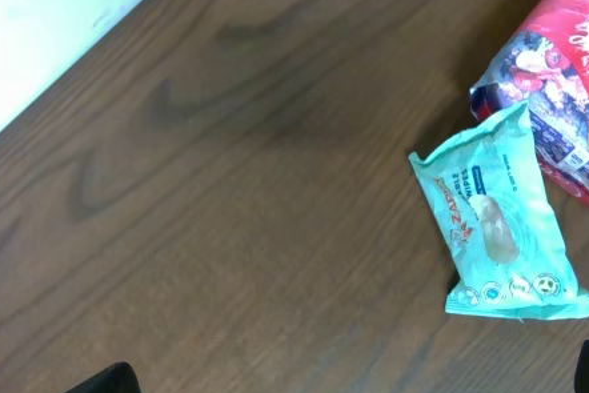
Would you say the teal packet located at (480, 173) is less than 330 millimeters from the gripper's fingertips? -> yes
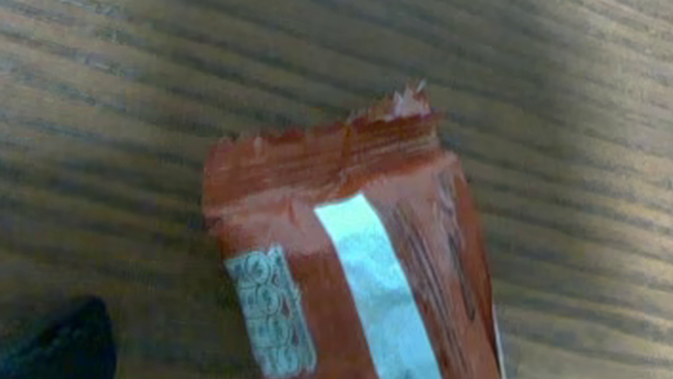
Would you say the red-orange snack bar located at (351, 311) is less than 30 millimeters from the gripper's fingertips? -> yes
